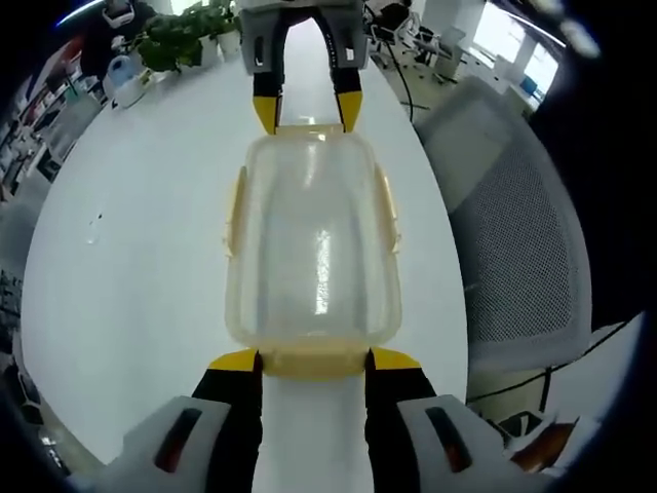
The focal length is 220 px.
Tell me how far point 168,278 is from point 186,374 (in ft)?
0.381

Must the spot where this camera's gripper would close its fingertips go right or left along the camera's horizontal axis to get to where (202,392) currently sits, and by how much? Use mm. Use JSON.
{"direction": "left", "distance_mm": 43}

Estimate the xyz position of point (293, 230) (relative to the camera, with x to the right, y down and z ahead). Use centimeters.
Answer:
(-2.8, -1.6, 19.9)

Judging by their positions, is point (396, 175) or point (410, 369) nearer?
point (410, 369)

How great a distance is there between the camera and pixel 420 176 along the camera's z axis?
0.977ft

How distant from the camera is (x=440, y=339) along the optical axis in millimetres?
212

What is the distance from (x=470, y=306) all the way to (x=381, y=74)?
0.592m

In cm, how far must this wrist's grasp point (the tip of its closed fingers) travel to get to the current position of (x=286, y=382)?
11.1

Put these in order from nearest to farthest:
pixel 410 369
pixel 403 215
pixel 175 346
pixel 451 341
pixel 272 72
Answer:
pixel 410 369 → pixel 272 72 → pixel 175 346 → pixel 451 341 → pixel 403 215

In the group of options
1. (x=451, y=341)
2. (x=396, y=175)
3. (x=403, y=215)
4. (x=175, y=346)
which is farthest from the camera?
(x=396, y=175)

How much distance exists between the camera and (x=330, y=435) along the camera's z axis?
0.166 meters

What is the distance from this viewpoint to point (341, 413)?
17.8 cm

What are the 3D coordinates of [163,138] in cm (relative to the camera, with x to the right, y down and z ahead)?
(-32.1, -22.1, 30.7)

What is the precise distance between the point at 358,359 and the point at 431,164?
1.203 ft

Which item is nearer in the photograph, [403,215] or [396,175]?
[403,215]

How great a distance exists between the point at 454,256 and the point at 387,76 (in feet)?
8.843

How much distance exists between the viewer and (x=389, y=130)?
1.093 feet

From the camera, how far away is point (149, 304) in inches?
7.90

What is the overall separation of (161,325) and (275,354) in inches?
7.46

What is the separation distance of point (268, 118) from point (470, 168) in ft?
1.010

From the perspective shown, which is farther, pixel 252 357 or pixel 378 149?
pixel 378 149

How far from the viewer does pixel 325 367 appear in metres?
0.111

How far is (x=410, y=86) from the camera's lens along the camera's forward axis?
1.855 metres

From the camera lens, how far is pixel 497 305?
0.201m

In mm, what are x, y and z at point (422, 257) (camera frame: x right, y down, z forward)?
(121, 11, 248)

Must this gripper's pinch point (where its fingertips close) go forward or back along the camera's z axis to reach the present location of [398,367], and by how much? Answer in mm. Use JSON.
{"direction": "back", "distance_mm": 40}

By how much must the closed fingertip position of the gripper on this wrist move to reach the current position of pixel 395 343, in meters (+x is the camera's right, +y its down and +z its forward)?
(0.080, 0.052, 0.085)
